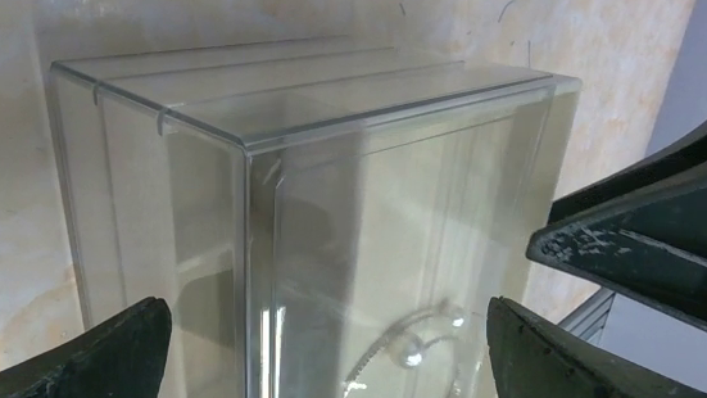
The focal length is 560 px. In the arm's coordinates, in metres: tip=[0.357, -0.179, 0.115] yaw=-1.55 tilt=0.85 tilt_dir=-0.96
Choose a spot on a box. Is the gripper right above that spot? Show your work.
Box: at (307, 181)
Where the gripper would land: (145, 208)
Error right in the image ≈ -0.004 m
Error up in the image ≈ 0.037 m
Image right, in the arm's axes = (cos(yaw), sin(yaw)) = (cos(-1.55), sin(-1.55)) = (0.021, -1.000)
Image up, in the arm's axes = (-sin(yaw), cos(yaw)) = (1.000, 0.021)
Move = error right × image right + error up × image up = -0.004 × (0.021, -1.000) + 0.037 × (1.000, 0.021) = (0.037, 0.005) m
New position = tip + move = (0.357, -0.179) + (0.037, 0.005) = (0.394, -0.174) m
Distance to move = √(0.037² + 0.005²) = 0.037 m
Lined up (within 0.02 m)? 0.037 ≥ 0.02, so no
